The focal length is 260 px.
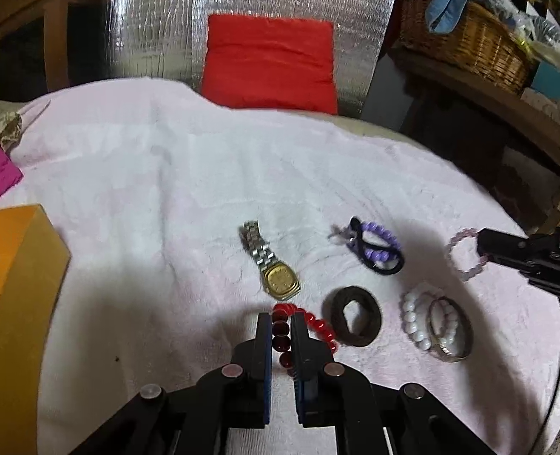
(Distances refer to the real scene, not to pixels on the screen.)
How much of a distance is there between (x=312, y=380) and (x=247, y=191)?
0.776 feet

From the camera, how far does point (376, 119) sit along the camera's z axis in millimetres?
990

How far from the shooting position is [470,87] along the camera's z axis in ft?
1.54

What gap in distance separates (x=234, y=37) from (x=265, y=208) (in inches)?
27.01

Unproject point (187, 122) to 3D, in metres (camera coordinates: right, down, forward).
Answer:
(-0.160, -0.187, 0.411)

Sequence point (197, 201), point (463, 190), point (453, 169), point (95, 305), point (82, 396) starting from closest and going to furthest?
point (82, 396)
point (95, 305)
point (197, 201)
point (463, 190)
point (453, 169)

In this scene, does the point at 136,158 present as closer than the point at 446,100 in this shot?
Yes

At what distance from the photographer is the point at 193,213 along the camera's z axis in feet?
0.81

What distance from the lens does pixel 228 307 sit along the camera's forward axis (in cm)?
17.8

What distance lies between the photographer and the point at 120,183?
279mm

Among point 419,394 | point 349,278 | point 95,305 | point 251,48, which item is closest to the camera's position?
point 419,394

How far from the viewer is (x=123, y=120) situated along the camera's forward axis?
39.2cm

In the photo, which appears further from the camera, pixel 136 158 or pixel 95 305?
pixel 136 158

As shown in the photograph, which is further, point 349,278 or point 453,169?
point 453,169

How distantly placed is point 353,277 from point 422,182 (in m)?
0.27

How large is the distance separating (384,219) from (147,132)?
39.1 cm

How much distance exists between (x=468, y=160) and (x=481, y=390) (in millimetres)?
901

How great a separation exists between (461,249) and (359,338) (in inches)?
8.70

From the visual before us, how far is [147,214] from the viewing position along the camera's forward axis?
0.24 m

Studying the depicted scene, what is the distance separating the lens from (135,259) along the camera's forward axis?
0.20 m

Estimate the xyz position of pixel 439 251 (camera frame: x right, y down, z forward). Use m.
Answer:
(0.187, 0.024, 0.264)

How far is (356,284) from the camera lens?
207 millimetres

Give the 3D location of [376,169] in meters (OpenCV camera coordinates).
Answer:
(0.150, -0.093, 0.383)
